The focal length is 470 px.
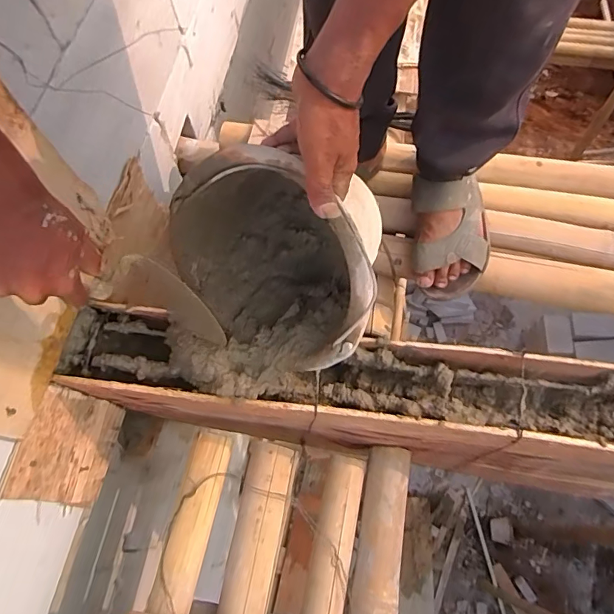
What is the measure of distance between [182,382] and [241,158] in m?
0.30

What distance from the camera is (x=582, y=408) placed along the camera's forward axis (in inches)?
23.90

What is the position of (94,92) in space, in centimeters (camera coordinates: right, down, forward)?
(-27.9, -28.1, 61.3)

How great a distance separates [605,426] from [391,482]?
0.28 meters

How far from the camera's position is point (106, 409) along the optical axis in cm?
72.4

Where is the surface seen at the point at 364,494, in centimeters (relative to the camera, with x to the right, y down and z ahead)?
(8.0, 26.0, 64.6)

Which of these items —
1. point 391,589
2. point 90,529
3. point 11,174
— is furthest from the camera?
point 90,529

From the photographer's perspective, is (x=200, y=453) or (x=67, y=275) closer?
(x=67, y=275)

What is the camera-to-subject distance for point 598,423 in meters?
0.59

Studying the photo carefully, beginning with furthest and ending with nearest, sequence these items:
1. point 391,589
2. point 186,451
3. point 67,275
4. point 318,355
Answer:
point 186,451, point 391,589, point 318,355, point 67,275

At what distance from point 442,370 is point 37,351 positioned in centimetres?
48.9

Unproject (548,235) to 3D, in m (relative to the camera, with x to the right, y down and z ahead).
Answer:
(0.368, -0.109, 0.710)

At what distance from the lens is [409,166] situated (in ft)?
2.46

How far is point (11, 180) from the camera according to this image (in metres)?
0.32

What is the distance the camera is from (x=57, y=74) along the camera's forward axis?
0.55 metres

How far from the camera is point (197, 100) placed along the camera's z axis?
96.0 cm

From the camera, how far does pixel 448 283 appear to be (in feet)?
2.18

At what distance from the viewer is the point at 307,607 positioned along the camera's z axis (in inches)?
23.01

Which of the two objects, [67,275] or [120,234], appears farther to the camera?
[120,234]

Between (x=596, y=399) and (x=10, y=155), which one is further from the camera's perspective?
(x=596, y=399)

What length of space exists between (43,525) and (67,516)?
5.8cm

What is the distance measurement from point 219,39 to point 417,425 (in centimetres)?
94.0

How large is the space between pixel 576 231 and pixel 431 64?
0.38 meters
